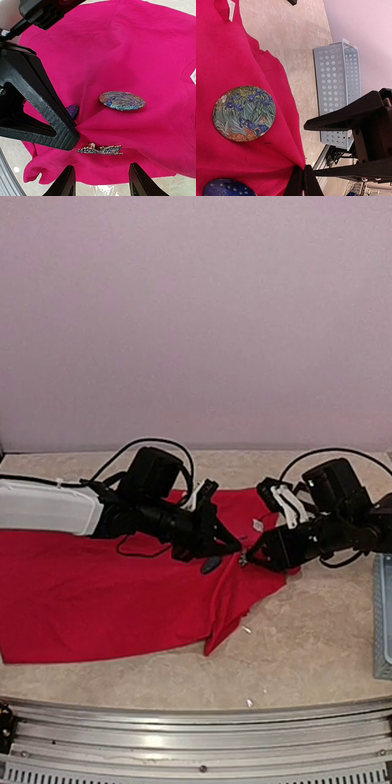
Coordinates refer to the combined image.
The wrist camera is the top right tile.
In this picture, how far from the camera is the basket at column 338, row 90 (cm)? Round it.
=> The basket at column 338, row 90 is at a depth of 33 cm.
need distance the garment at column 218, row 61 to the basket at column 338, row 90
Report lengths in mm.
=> The garment at column 218, row 61 and the basket at column 338, row 90 are 282 mm apart.
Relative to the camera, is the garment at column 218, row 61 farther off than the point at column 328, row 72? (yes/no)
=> no
